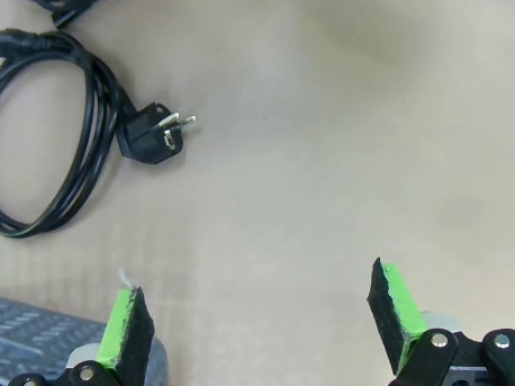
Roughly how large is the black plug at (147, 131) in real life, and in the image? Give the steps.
Real size ≈ 4.3 cm
Endpoints: (123, 122), (182, 145)
Apparent size = sqrt((182 - 123)^2 + (145 - 122)^2) = 63 px
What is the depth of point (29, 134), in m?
0.286
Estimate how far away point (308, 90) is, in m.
0.276
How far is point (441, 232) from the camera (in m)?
0.275
